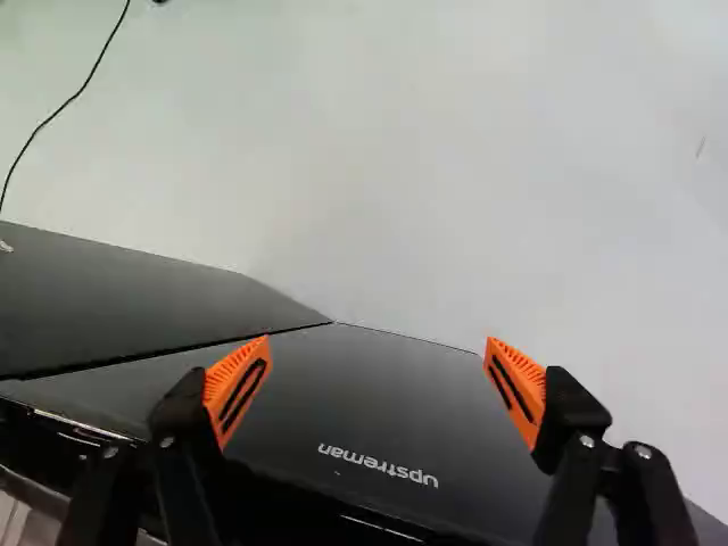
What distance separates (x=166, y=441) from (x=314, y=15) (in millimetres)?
1462

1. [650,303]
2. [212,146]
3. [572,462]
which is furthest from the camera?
[212,146]

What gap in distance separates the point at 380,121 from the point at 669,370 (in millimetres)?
1205

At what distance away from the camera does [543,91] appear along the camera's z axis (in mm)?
906

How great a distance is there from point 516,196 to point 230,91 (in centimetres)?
114.7

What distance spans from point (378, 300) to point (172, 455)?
0.814 meters

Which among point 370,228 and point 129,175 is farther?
point 129,175

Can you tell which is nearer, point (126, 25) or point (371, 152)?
point (371, 152)

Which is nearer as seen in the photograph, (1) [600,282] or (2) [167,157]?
(1) [600,282]

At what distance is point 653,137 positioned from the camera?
850mm

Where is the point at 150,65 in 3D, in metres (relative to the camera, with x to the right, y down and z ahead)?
(-0.957, -0.935, 1.123)

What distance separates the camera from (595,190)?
85.7 centimetres

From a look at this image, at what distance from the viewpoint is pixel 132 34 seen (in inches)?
45.53

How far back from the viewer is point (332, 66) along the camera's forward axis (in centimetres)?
100.9

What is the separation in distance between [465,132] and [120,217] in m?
1.368

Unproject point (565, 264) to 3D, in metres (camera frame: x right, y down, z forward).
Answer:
(0.597, -0.062, 0.847)

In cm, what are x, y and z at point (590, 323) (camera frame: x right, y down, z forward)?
(65.6, 12.0, 81.9)

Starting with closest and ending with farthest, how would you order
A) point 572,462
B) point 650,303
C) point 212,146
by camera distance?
1. point 572,462
2. point 650,303
3. point 212,146

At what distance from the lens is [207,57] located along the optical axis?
1.086 meters

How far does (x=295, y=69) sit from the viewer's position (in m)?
1.028

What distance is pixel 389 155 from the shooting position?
951 mm

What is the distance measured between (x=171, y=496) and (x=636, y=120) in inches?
53.06

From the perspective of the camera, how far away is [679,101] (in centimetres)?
84.9
